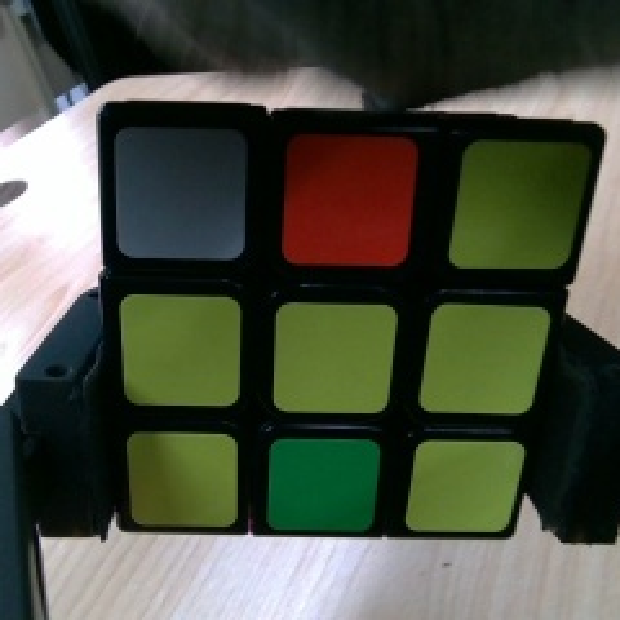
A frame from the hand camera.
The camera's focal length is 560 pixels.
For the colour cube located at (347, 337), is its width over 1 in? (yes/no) Yes.
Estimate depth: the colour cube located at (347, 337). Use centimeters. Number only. 8
